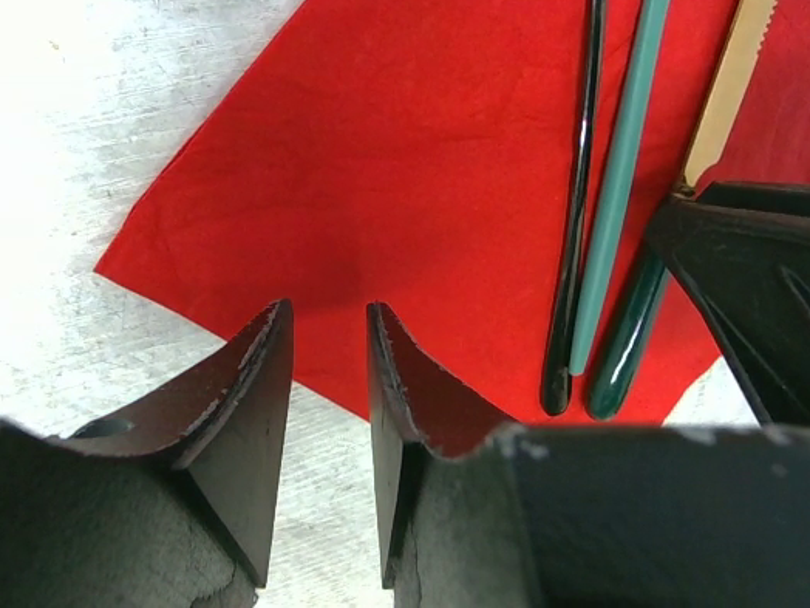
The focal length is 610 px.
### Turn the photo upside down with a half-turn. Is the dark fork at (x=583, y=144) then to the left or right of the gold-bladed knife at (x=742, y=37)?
right

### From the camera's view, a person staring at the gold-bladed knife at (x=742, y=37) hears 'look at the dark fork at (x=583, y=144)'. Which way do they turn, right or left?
left

